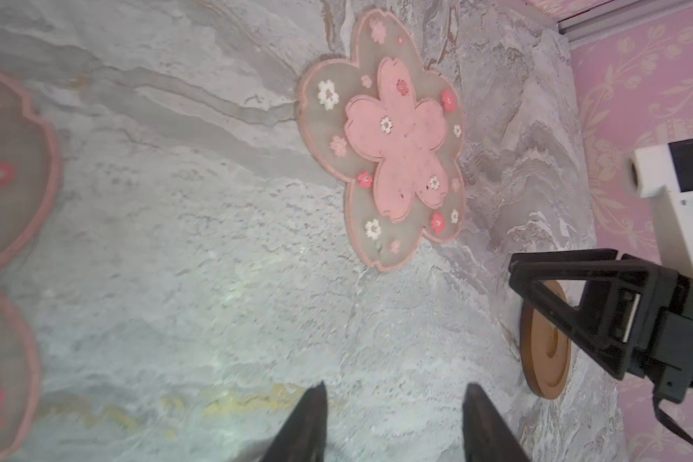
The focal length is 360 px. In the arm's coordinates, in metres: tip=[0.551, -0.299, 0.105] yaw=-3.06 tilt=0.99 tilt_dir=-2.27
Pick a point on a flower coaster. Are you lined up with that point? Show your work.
Flower coaster: at (380, 110)
Where the gripper would land if it went straight down: (240, 353)
Error right in the image ≈ 0.078 m
Error up in the image ≈ 0.123 m
Image right, in the arm's axes = (cos(yaw), sin(yaw)) = (cos(-3.06), sin(-3.06)) = (-0.997, -0.082)
Image up, in the arm's axes = (-sin(yaw), cos(yaw)) = (0.082, -0.997)
Move = error right × image right + error up × image up = 0.078 × (-0.997, -0.082) + 0.123 × (0.082, -0.997) = (-0.068, -0.129) m
Goal = tip + move = (0.551, -0.299) + (-0.068, -0.129) = (0.483, -0.428) m
Length of the move = √((-0.068)² + (-0.129)²) = 0.146 m
Lined up (within 0.02 m)? 0.146 ≥ 0.02, so no
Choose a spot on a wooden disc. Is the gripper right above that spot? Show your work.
Wooden disc: at (547, 349)
Where the gripper would land if it went straight down: (240, 353)
Error right in the image ≈ 0.317 m
Error up in the image ≈ -0.047 m
Image right, in the arm's axes = (cos(yaw), sin(yaw)) = (cos(-3.06), sin(-3.06)) = (-0.997, -0.082)
Image up, in the arm's axes = (-sin(yaw), cos(yaw)) = (0.082, -0.997)
Move = error right × image right + error up × image up = 0.317 × (-0.997, -0.082) + (-0.047) × (0.082, -0.997) = (-0.320, 0.021) m
Goal = tip + move = (0.551, -0.299) + (-0.320, 0.021) = (0.231, -0.278) m
Length of the move = √((-0.320)² + 0.021²) = 0.321 m
Lined up (within 0.02 m)? 0.321 ≥ 0.02, so no
